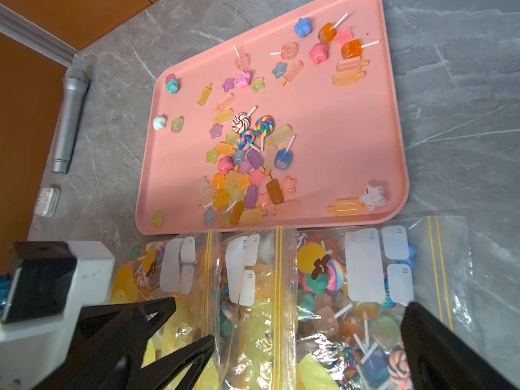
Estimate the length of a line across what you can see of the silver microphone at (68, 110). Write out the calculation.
True span ~ 22.9 cm
Opposite edges: (54, 172), (79, 68)
Span in the image = sqrt((79 - 54)**2 + (172 - 68)**2) = 107 px
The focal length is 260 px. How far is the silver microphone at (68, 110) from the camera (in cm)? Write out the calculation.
Depth = focal length * true span / span in the image = 260 * 22.9 / 107 = 55.6 cm
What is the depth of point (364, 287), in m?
0.214
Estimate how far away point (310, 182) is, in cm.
28.5
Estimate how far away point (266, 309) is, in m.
0.219
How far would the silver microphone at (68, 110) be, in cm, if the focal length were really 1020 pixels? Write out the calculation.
Depth = focal length * true span / span in the image = 1020 * 22.9 / 107 = 218.3 cm
